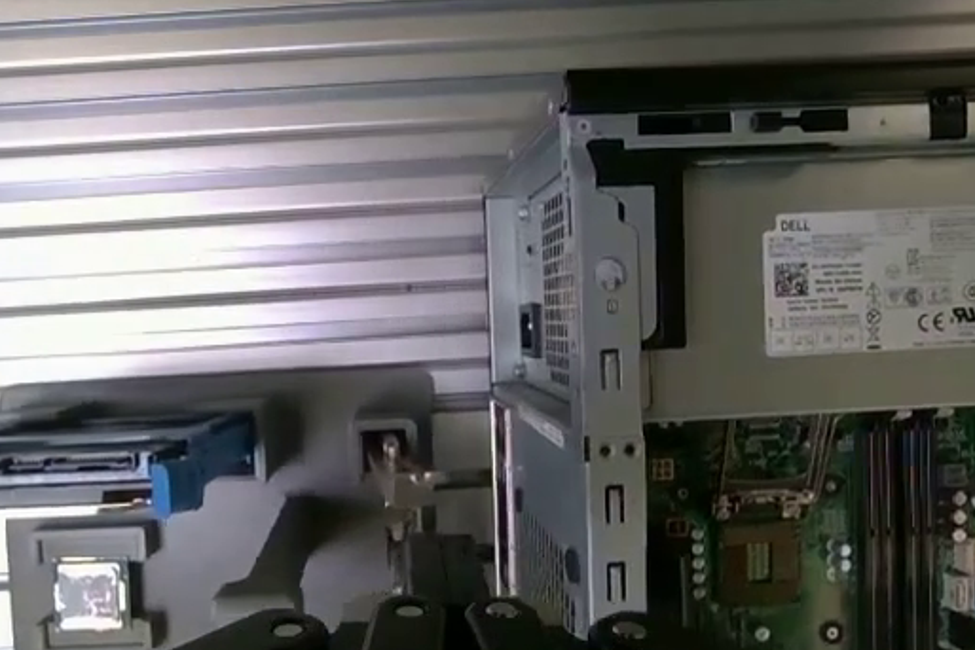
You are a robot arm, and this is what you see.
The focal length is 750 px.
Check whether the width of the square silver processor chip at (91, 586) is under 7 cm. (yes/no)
yes
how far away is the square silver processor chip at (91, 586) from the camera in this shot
36.4 cm
